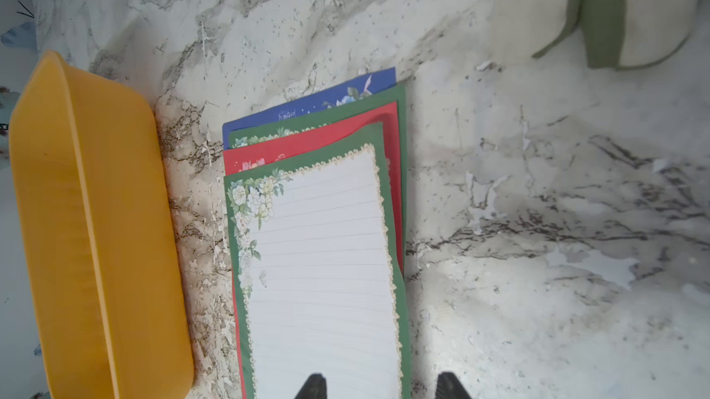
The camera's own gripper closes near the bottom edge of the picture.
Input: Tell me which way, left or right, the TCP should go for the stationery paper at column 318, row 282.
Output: Left
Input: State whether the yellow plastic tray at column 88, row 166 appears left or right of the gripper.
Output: Left
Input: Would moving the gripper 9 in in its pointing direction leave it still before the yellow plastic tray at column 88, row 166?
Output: No
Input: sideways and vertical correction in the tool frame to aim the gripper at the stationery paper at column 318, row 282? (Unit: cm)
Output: 4.2 cm left, then 3.4 cm down
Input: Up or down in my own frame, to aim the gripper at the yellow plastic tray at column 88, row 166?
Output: Up
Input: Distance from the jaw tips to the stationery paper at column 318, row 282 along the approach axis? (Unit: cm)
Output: About 10.5 cm
